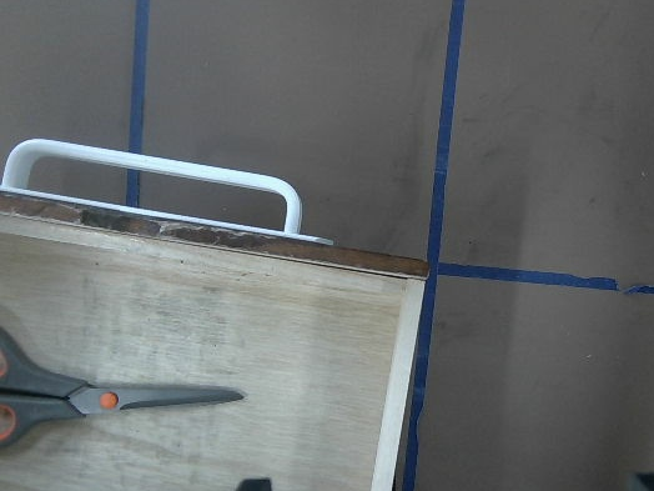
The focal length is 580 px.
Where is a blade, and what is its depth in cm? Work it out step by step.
Location: (92, 400)
Edge pixels: (69, 400), (236, 400)
Size in pixels = 236 - 69 = 167 px
Actual size ≈ 9.5 cm
Distance from the camera = focal length × actual size / size in pixels = 580 × 9.5 / 167 = 33.0 cm
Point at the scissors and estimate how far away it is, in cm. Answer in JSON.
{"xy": [38, 396], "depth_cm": 33.5}
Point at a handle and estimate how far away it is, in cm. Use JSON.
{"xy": [23, 156], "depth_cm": 32.5}
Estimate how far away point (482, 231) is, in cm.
47.3
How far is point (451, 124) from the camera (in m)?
0.463
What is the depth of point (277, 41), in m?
0.454
